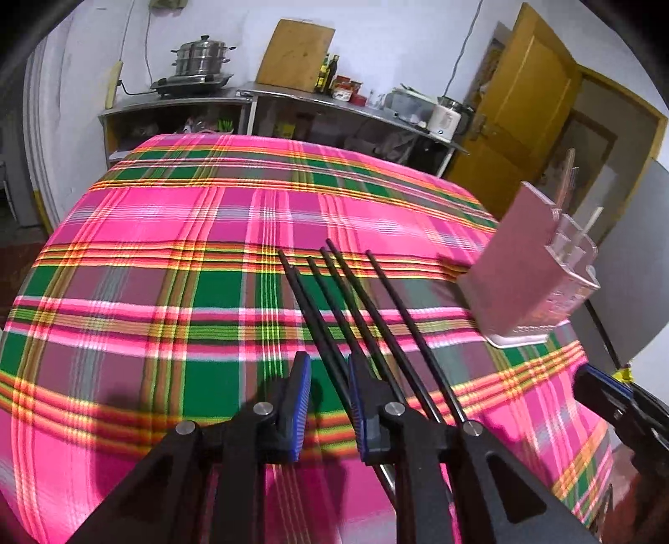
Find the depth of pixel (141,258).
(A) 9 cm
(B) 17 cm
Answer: B
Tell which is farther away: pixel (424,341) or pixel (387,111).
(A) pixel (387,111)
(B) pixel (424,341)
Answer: A
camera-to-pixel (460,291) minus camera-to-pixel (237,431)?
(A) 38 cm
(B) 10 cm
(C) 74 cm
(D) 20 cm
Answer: D
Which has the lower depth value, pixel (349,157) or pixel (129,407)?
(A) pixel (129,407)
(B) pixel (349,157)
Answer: A
